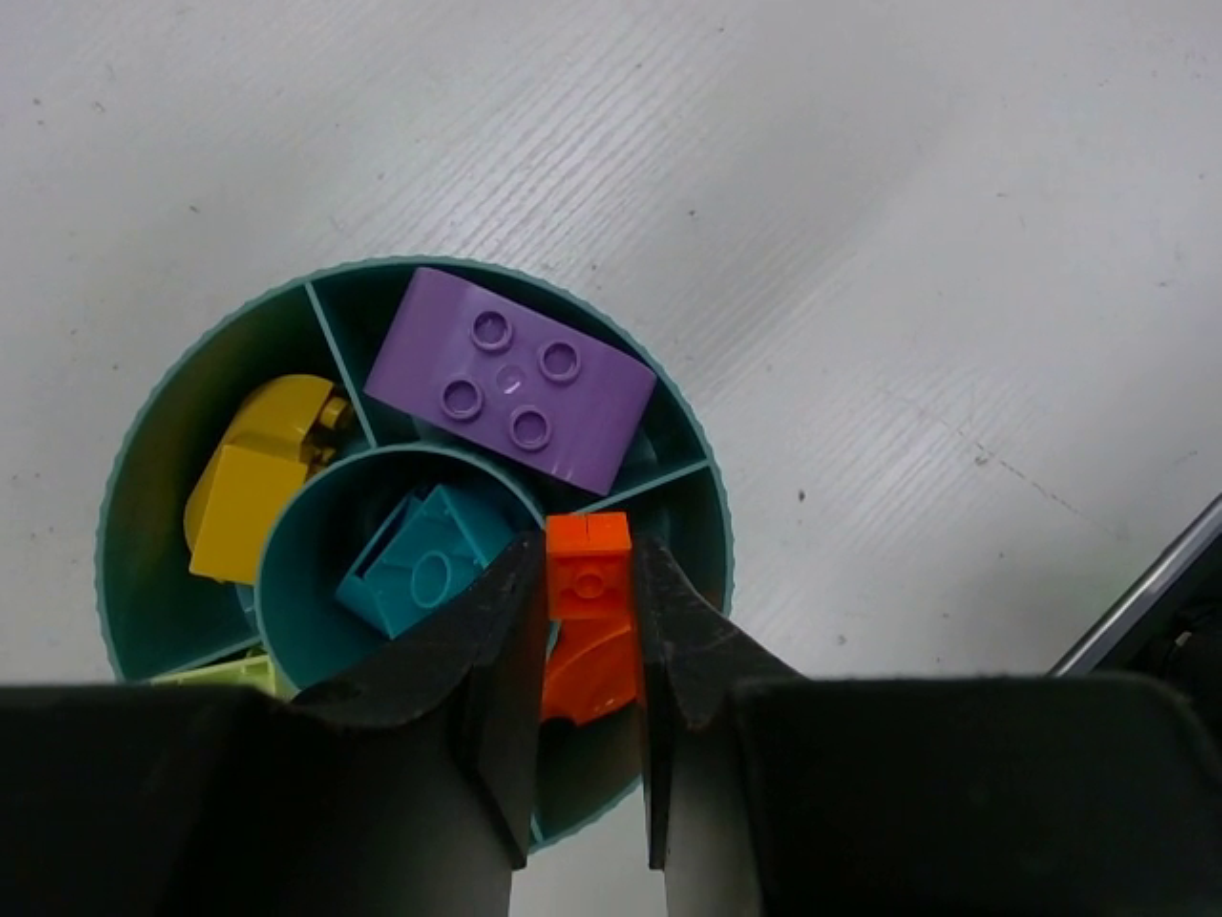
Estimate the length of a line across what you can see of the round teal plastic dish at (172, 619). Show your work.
True size ≈ 13.8 cm
Edges: (101, 515), (689, 411)
Apparent size = √((689 - 101)² + (515 - 411)²) = 597 px
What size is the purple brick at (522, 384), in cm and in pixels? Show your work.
True size ≈ 5.9 cm
Edges: (392, 327), (633, 433)
Apparent size = √((633 - 392)² + (433 - 327)²) = 263 px
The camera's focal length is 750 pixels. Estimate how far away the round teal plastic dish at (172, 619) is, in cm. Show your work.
Depth = focal length · true size / apparent size = 750 · 13.8 / 597 = 17.3 cm
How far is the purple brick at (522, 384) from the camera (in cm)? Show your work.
Depth = focal length · true size / apparent size = 750 · 5.9 / 263 = 16.8 cm
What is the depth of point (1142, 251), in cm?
29.5
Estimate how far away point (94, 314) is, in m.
0.251
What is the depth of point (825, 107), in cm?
27.7
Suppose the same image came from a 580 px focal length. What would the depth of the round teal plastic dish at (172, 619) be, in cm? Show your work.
Depth = focal length · true size / apparent size = 580 · 13.8 / 597 = 13.4 cm
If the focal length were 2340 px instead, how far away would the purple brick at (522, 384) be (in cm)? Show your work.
Depth = focal length · true size / apparent size = 2340 · 5.9 / 263 = 52.5 cm
